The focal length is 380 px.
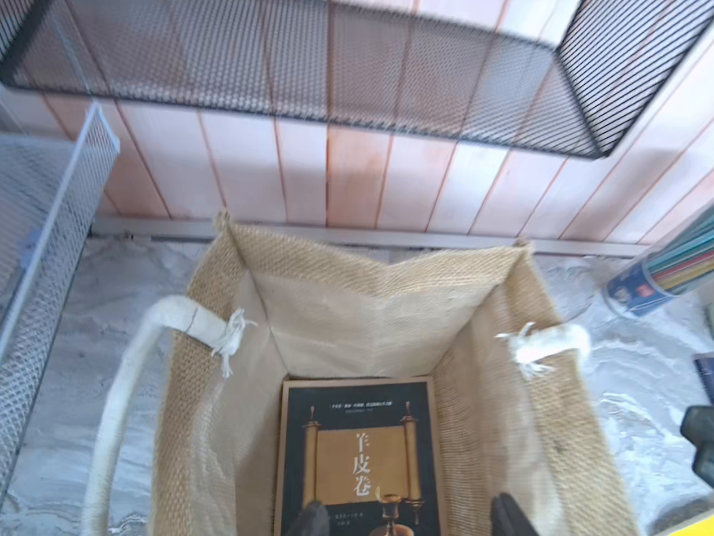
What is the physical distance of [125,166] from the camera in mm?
443

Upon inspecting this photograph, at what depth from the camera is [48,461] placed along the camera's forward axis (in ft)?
1.170

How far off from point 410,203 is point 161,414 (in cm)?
37.3

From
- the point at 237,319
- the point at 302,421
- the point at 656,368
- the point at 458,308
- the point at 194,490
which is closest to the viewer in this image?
the point at 194,490

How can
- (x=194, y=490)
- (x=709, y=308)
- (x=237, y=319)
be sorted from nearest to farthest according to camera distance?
(x=194, y=490), (x=237, y=319), (x=709, y=308)

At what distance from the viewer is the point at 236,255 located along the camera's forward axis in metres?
0.210

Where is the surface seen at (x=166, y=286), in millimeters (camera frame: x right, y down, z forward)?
(-202, 21, 445)

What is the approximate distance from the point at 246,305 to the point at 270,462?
0.163 metres

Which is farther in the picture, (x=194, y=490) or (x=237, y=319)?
(x=237, y=319)

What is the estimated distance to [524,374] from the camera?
0.663 ft

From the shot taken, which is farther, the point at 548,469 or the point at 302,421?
the point at 302,421

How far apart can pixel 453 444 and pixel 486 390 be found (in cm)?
10.7

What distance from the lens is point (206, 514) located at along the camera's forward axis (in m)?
0.173

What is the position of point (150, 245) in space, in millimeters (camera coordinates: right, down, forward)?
(-228, -21, 471)

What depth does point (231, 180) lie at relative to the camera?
45.0 cm

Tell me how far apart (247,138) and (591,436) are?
377mm

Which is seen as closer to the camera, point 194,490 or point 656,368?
point 194,490

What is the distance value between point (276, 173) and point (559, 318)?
0.335 metres

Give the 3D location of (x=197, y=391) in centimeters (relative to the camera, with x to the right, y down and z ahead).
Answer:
(-7.0, 5.3, 17.9)

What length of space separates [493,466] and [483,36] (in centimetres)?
31.2

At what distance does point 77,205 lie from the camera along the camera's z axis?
0.984ft

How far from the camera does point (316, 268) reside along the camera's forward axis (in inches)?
8.78

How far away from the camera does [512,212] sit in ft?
1.622
